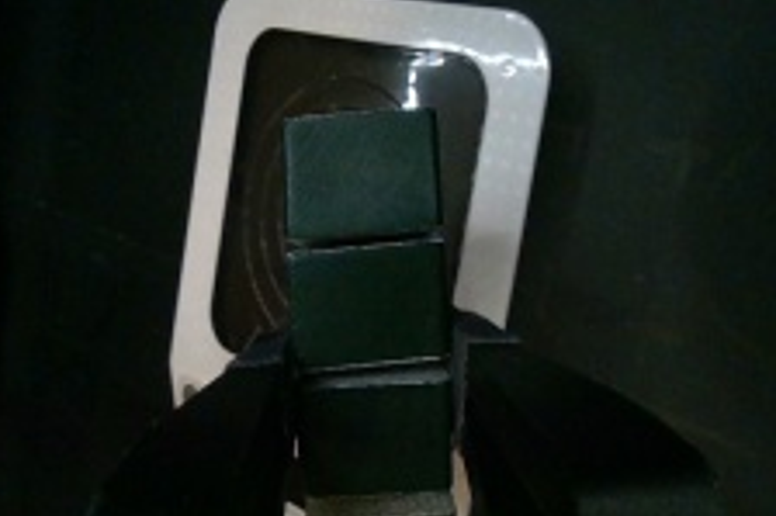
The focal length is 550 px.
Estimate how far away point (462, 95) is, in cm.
21.3
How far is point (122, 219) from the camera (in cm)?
33.1
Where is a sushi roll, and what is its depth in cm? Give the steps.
Position in the image: (365, 195)
Opposite edges: (287, 178), (436, 172)
Span in the image = √((436 − 287)² + (178 − 172)²) = 149 px
Real span ≈ 3.5 cm
Distance from the camera = focal length × real span ÷ span in the image = 550 × 3.5 ÷ 149 = 12.9 cm
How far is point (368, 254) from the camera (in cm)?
12.5
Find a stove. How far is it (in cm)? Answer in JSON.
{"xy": [504, 60], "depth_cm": 20.4}
